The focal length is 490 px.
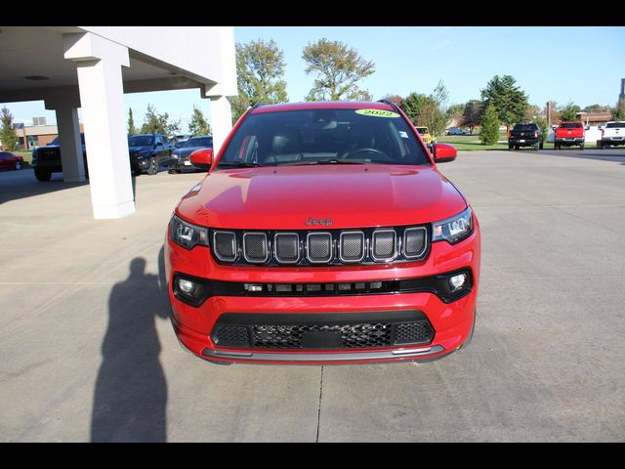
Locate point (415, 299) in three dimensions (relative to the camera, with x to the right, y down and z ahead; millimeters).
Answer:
(505, 319, 2426)

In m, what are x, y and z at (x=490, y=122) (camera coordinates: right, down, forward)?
(16.41, -10.29, 45.53)

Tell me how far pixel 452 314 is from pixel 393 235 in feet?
1.69

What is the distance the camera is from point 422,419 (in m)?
2.58

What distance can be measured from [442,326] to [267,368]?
123cm

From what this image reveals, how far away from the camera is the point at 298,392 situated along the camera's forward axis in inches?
114

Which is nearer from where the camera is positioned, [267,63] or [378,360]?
[378,360]

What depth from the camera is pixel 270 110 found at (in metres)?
4.45

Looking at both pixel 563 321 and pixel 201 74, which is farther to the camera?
pixel 201 74

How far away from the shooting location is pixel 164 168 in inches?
997

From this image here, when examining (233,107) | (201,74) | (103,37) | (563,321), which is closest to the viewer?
(563,321)

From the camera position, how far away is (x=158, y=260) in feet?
19.5

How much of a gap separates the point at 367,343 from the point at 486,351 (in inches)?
50.9

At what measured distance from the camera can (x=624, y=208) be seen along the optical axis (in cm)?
874

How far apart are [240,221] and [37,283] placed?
3.74m

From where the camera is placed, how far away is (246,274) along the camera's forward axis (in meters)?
2.47

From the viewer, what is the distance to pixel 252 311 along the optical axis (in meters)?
2.44

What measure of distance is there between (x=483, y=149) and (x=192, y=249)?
37.5 metres

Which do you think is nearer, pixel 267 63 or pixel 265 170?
pixel 265 170

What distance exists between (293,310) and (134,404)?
3.80 ft

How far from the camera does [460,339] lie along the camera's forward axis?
2621 mm

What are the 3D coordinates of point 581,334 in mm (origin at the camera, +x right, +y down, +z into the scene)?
(1946, 724, 3578)

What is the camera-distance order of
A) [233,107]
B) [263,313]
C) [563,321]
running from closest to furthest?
[263,313]
[563,321]
[233,107]
